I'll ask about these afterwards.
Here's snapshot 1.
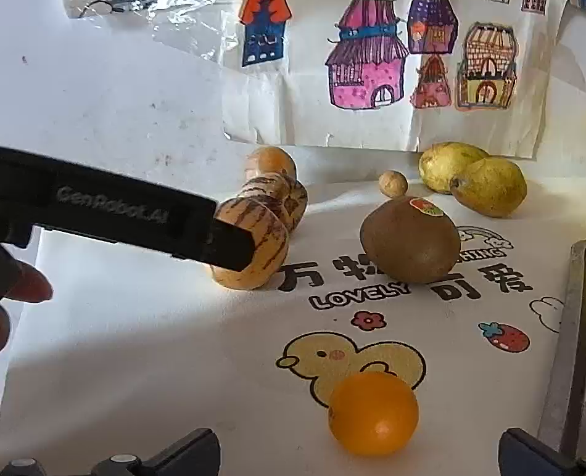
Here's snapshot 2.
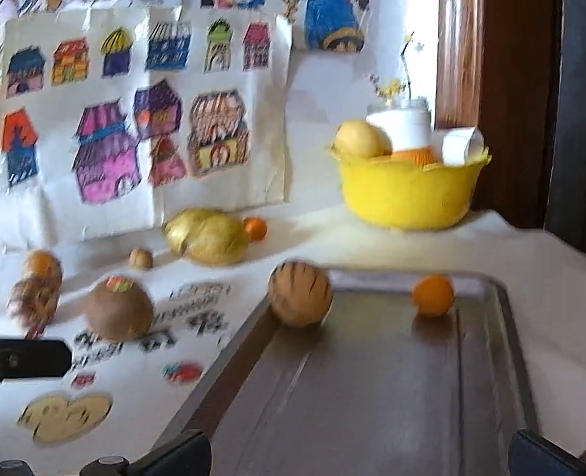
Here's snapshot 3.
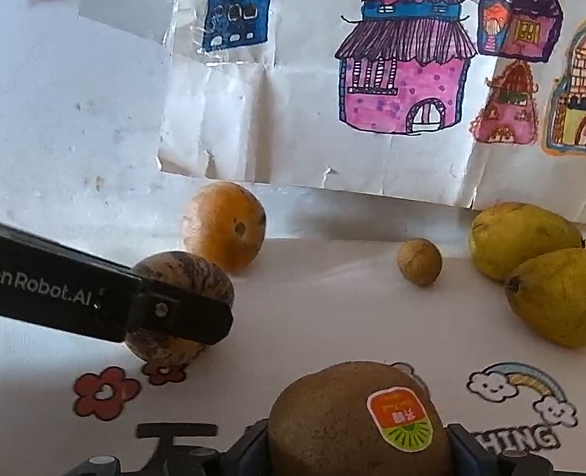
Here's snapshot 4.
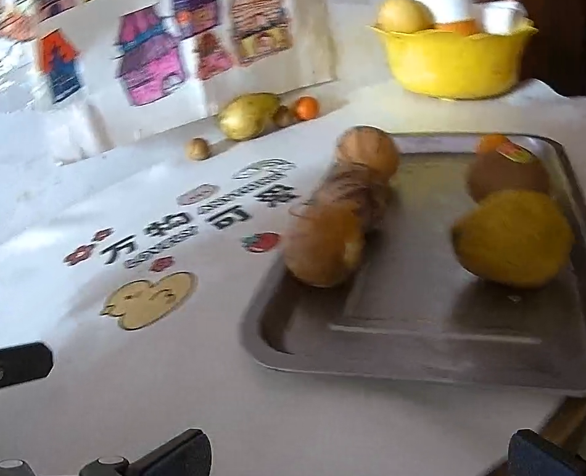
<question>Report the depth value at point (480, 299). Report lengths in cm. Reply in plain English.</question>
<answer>The image puts point (480, 299) at a depth of 24.4 cm.</answer>
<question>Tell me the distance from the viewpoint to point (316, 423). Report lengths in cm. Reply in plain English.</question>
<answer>Looking through the camera, point (316, 423) is about 19.9 cm away.</answer>
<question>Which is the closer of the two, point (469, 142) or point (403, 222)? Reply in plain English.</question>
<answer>From the camera's viewpoint, the closer of point (469, 142) and point (403, 222) is point (403, 222).</answer>
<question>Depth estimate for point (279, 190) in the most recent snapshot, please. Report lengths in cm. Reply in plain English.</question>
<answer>The image puts point (279, 190) in the most recent snapshot at a depth of 40.9 cm.</answer>
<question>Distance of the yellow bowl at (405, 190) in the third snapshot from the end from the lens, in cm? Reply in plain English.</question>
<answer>The estimated depth of the yellow bowl at (405, 190) in the third snapshot from the end from the camera is 52.2 cm.</answer>
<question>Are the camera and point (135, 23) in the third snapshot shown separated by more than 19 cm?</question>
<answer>Yes.</answer>
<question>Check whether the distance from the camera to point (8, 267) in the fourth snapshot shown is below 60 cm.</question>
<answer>Yes.</answer>
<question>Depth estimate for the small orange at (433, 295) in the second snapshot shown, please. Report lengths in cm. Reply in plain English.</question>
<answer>The image puts the small orange at (433, 295) in the second snapshot shown at a depth of 35.7 cm.</answer>
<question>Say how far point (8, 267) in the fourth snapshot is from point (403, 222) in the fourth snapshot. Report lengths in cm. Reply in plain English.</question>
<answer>A straight line from point (8, 267) in the fourth snapshot to point (403, 222) in the fourth snapshot would be 38.2 cm long.</answer>
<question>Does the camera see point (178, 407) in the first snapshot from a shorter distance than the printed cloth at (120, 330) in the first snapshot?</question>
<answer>Yes.</answer>
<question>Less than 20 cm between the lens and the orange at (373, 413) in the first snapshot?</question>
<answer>Yes.</answer>
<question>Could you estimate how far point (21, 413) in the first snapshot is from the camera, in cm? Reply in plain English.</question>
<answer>The depth of point (21, 413) in the first snapshot is 18.6 cm.</answer>
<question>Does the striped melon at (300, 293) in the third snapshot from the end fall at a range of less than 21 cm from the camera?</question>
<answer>No.</answer>
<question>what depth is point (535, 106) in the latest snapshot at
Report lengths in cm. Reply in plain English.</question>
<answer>Looking through the camera, point (535, 106) in the latest snapshot is about 50.0 cm away.</answer>
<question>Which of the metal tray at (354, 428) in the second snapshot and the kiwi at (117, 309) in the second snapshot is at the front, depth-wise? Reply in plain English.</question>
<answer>Between the metal tray at (354, 428) in the second snapshot and the kiwi at (117, 309) in the second snapshot, the lens is nearest to the metal tray.</answer>
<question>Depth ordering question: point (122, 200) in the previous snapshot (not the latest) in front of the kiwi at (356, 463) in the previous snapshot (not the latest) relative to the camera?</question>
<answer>No.</answer>
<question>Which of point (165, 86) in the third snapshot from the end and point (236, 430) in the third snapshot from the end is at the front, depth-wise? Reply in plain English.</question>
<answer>Measured from the camera, the closer of point (165, 86) in the third snapshot from the end and point (236, 430) in the third snapshot from the end is point (236, 430) in the third snapshot from the end.</answer>
